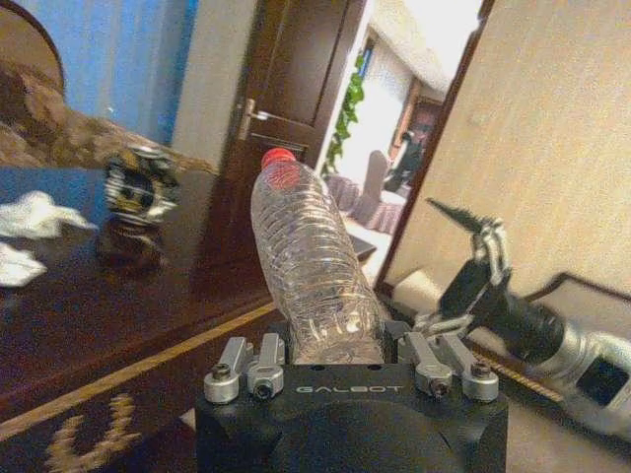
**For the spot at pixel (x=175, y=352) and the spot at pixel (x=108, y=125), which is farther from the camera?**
spot at pixel (x=108, y=125)

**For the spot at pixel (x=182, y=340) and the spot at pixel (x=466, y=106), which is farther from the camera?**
spot at pixel (x=466, y=106)

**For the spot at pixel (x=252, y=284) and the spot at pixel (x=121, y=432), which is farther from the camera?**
spot at pixel (x=252, y=284)

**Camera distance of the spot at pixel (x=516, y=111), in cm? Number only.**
221.2

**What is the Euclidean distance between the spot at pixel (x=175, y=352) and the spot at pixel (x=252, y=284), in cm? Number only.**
14.0

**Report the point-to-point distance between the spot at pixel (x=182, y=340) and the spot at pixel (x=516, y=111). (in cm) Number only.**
238.7

